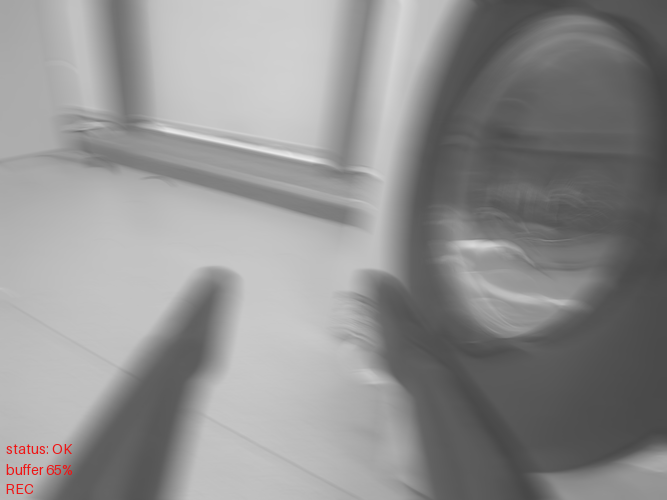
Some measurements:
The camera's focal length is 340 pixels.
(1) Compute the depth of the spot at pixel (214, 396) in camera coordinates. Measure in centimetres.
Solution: 65.1
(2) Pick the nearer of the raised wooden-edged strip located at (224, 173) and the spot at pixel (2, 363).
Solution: spot at pixel (2, 363)
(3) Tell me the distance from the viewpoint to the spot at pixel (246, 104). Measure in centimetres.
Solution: 168.5
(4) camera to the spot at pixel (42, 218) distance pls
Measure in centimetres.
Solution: 116.0
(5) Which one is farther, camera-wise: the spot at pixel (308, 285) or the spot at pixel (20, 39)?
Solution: spot at pixel (20, 39)
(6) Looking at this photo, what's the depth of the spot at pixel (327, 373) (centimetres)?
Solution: 74.6
